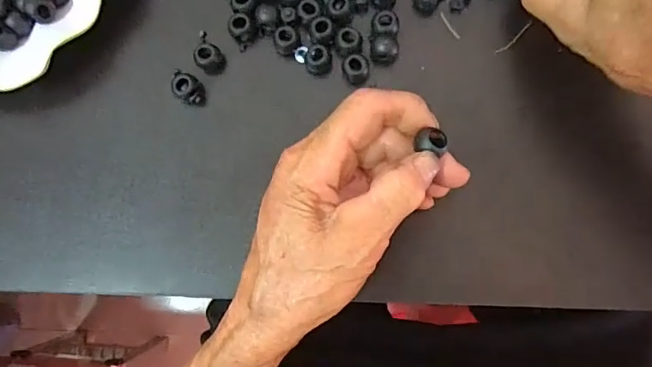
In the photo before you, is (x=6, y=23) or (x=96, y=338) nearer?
(x=6, y=23)

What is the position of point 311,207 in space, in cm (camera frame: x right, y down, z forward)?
(-0.6, 1.0, 20.9)

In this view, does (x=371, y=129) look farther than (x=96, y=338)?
No

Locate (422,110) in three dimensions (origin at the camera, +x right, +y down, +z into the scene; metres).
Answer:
(0.044, -0.033, 0.222)

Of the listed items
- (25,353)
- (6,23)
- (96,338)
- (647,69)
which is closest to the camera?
(647,69)

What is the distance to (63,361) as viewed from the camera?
0.969 meters

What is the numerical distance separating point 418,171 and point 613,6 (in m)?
0.108

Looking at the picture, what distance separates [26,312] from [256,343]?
1.082 m

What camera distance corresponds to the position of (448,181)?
236 mm

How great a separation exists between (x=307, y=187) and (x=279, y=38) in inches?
4.31

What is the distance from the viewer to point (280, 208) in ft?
0.685

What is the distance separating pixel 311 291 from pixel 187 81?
0.472 feet

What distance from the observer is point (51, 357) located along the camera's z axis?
94.4cm

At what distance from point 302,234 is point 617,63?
15.4 cm

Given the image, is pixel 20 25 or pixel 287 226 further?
pixel 20 25

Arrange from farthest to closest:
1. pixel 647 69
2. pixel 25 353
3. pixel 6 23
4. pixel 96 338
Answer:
1. pixel 96 338
2. pixel 25 353
3. pixel 6 23
4. pixel 647 69

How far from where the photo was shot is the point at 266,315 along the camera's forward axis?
0.212 metres

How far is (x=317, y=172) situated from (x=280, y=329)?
0.231 feet

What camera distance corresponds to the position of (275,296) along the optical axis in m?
0.207

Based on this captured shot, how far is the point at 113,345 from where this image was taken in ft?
3.582

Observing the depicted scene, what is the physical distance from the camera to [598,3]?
21.4 centimetres

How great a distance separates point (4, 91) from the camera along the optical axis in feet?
0.898

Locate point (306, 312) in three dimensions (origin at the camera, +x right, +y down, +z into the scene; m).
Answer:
(-0.008, 0.055, 0.208)
